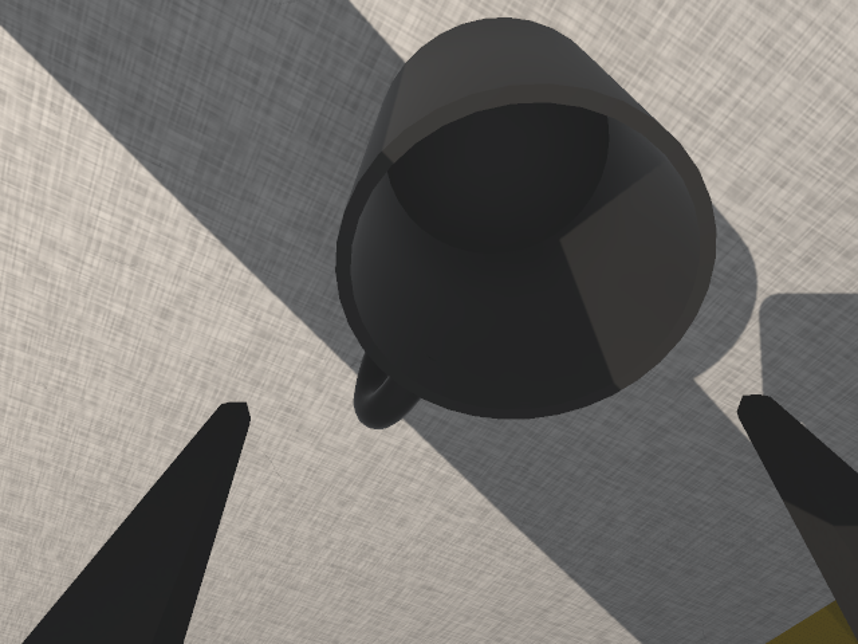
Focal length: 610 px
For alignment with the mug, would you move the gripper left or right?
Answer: right
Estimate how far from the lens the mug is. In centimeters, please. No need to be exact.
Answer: 20
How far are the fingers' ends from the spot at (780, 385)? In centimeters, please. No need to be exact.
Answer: 18
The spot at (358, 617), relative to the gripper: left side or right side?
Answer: left
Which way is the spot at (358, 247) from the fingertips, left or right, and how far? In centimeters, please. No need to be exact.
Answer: left: 3
